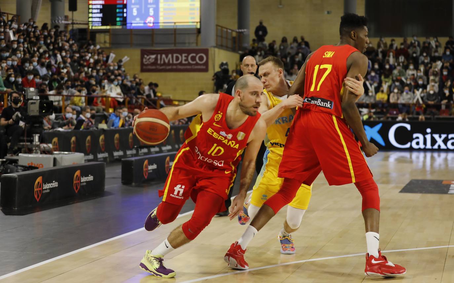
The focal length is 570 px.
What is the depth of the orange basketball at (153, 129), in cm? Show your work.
Endpoints: (133, 127), (170, 127)
True size ≈ 28.2 cm
Apparent size = 170 − 133 = 37 px
Distance from the camera = focal length × true size / apparent size = 570 × 28.2 / 37 = 434.4 cm
